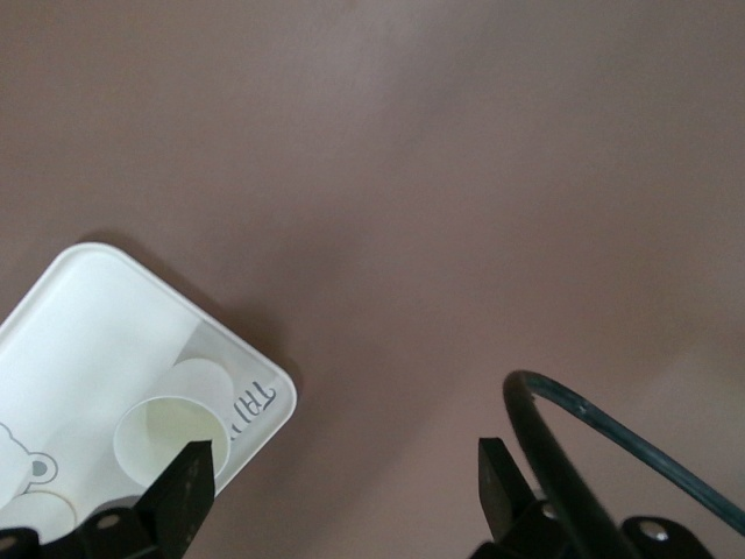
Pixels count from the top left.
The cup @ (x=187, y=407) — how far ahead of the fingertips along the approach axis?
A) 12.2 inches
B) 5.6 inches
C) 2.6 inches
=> B)
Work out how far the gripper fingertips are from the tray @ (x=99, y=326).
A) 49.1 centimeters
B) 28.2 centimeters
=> B)
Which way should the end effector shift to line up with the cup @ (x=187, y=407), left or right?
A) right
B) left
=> B)
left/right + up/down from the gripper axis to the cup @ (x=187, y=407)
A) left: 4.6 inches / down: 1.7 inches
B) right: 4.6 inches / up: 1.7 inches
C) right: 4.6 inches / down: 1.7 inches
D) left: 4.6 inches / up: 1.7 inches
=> A)
